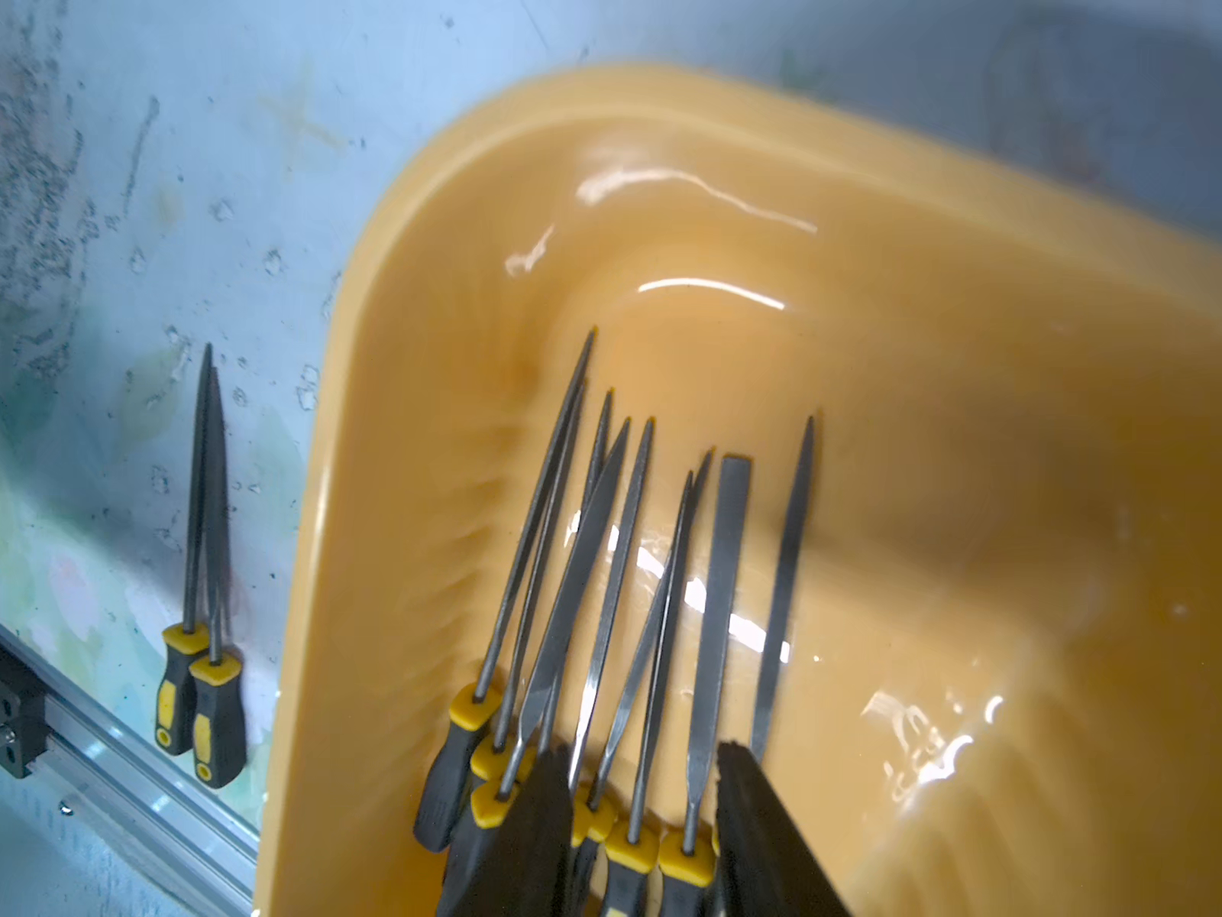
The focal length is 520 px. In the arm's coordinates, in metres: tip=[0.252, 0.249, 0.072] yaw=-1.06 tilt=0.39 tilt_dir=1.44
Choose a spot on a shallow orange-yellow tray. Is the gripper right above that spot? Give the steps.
Shallow orange-yellow tray: pixel (1068, 695)
Where the gripper would land: (694, 618)
Error right in the image ≈ 0.088 m
Error up in the image ≈ -0.001 m
Image right, in the arm's axes = (cos(yaw), sin(yaw)) = (cos(-1.06), sin(-1.06)) = (0.489, -0.872)
Image up, in the arm's axes = (-sin(yaw), cos(yaw)) = (0.872, 0.489)
Move = error right * image right + error up * image up = 0.088 * (0.489, -0.872) + (-0.001) * (0.872, 0.489) = (0.042, -0.077) m
Target = tip + move = (0.252, 0.249) + (0.042, -0.077) = (0.294, 0.172) m
Length of the move = sqrt(0.042^2 + (-0.077)^2) = 0.088 m
Lined up (within 0.02 m)? 0.088 >= 0.02, so no
